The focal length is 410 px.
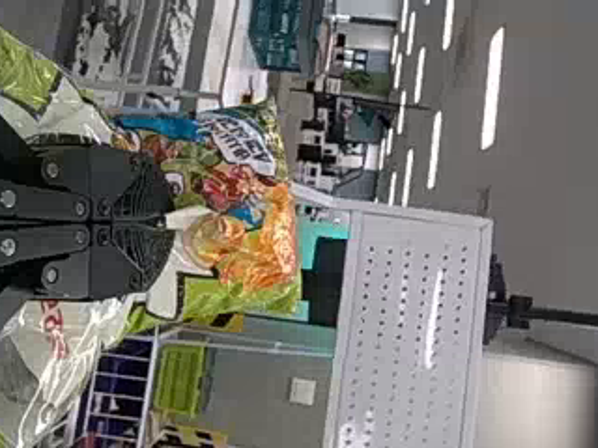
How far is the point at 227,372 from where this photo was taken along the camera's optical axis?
2.18 meters

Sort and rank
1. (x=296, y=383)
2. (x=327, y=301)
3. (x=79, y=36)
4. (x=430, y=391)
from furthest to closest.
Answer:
(x=296, y=383) > (x=79, y=36) > (x=327, y=301) > (x=430, y=391)

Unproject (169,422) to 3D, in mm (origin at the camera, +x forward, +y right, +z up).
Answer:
(2182, -696, -1069)

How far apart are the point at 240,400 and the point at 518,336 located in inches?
68.11

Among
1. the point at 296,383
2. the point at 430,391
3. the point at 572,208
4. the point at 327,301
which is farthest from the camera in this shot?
the point at 572,208

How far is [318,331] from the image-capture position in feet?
7.22

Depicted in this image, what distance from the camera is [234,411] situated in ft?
7.10

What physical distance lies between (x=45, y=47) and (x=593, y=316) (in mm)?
2286

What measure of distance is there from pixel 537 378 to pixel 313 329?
3.888 ft

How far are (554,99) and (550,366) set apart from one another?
77.87 inches

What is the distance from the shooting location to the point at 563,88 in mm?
2836

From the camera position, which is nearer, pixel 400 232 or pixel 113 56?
pixel 400 232

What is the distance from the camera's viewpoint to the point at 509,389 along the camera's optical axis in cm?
204.9

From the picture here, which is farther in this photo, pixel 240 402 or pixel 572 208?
pixel 572 208

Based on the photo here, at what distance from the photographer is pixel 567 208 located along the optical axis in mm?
2555

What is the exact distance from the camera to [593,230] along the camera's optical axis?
2.28 m

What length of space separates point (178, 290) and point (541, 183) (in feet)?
10.74

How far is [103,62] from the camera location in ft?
6.46

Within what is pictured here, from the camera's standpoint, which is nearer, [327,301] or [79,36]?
[327,301]

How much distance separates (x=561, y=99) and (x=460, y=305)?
3027mm

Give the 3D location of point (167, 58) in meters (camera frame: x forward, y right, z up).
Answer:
(2.630, -0.852, 1.072)

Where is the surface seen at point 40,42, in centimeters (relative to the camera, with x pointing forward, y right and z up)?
(160.7, -102.0, 71.9)

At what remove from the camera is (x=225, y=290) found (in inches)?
9.45
